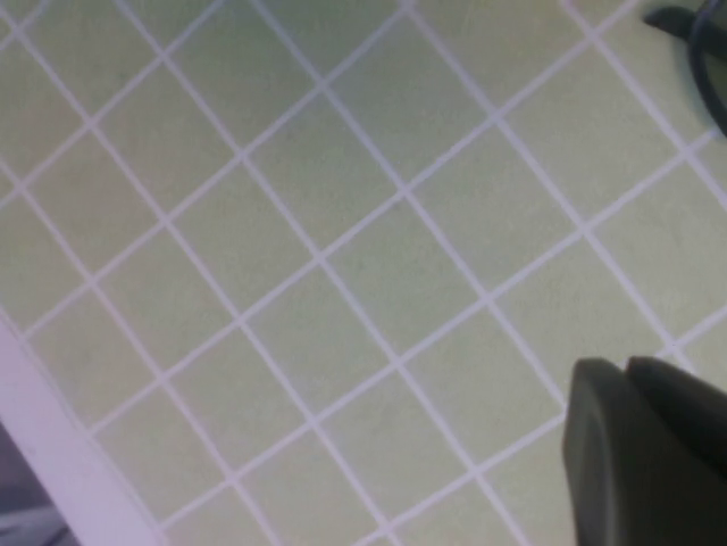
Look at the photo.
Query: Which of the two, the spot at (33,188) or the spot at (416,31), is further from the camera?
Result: The spot at (33,188).
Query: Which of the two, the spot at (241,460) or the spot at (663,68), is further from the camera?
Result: The spot at (241,460).
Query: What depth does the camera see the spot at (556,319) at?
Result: 25.3 centimeters.
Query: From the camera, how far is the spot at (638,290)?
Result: 24.7 centimeters.
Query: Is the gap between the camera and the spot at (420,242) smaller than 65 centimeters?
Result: Yes.
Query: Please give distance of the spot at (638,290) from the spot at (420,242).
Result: 8.0 centimeters.
